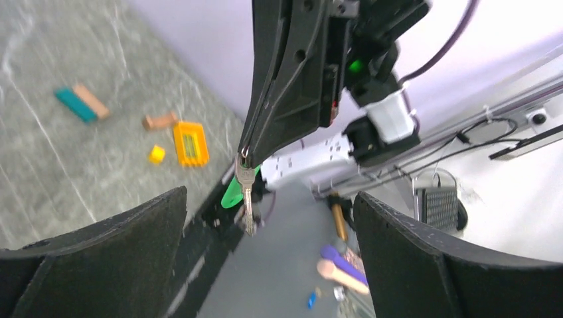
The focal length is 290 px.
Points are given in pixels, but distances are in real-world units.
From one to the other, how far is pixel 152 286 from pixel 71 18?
2.517 ft

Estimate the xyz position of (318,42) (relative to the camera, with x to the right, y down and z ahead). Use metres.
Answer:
(0.027, -0.084, 0.203)

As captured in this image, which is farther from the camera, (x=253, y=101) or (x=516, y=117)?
(x=516, y=117)

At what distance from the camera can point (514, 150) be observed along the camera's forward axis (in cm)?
54.3

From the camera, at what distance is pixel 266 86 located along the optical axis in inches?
7.85

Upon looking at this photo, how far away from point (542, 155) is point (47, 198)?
1.242 meters

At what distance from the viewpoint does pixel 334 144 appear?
58.2 centimetres

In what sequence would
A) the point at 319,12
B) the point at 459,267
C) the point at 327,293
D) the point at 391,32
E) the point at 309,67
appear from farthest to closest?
the point at 327,293 > the point at 391,32 > the point at 309,67 > the point at 319,12 > the point at 459,267

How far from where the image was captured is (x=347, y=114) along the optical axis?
2.653ft

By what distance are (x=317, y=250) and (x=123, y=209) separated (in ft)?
1.813

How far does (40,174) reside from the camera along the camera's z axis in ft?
1.563

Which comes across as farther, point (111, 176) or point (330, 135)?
point (330, 135)

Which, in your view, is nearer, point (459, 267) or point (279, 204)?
point (459, 267)

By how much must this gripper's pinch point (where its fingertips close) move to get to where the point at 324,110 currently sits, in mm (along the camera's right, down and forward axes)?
(42, -58, 85)

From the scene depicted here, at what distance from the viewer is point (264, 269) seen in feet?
2.315

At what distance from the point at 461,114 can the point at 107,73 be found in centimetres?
87.4

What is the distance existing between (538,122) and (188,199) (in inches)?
31.08

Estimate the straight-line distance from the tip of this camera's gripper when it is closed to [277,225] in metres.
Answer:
0.669

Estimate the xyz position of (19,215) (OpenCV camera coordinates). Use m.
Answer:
(-0.402, 0.085, 0.436)

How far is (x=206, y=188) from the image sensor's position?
27.30 inches

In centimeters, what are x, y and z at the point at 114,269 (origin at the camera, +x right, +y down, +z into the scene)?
(-5.0, 3.3, 8.6)

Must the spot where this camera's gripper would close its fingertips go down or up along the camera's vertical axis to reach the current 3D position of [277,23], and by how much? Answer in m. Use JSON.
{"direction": "up", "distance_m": 0.114}

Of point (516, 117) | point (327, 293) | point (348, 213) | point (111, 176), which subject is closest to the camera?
point (111, 176)

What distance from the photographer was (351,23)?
0.212m

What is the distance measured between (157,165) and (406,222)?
620 millimetres

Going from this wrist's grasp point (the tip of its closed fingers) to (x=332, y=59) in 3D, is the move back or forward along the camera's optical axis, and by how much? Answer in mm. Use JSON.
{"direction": "forward", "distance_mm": 74}

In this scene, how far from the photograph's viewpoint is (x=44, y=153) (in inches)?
19.41
